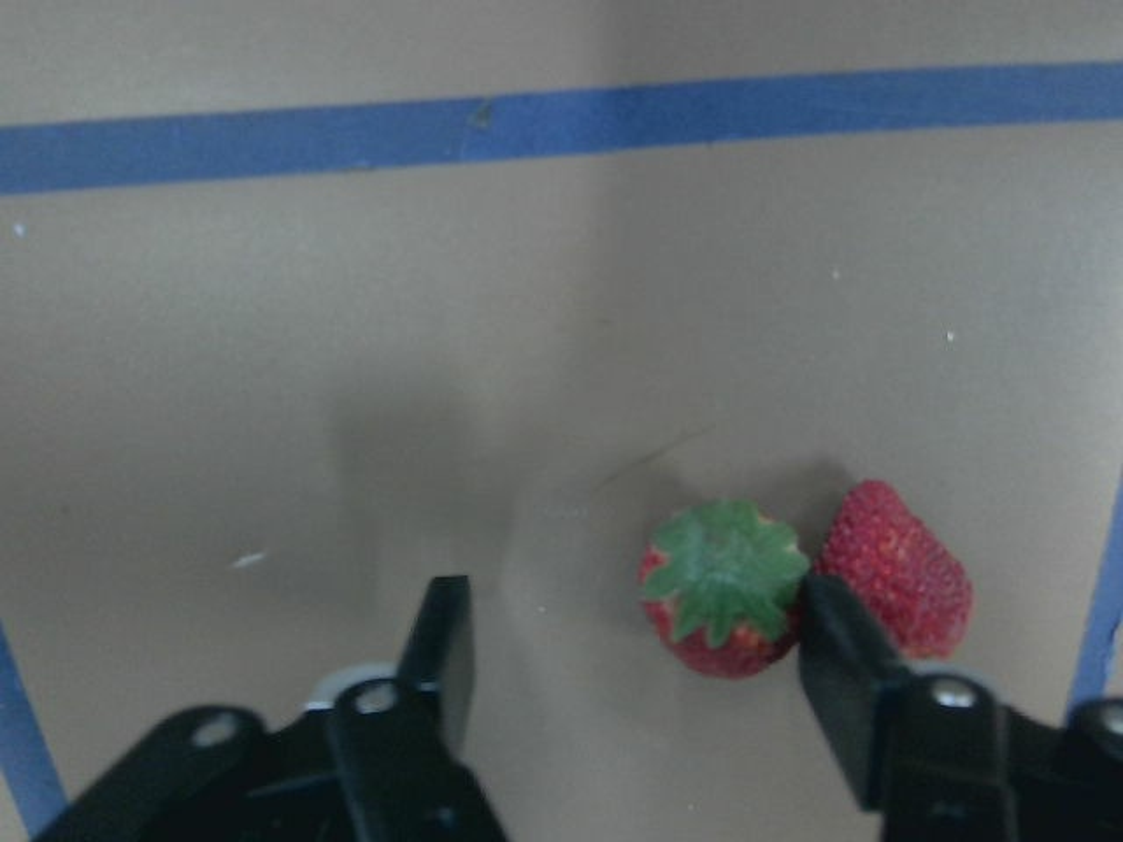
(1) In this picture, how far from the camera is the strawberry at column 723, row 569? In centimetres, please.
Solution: ~14.2 cm
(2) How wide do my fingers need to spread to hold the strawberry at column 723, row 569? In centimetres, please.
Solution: ~2.8 cm
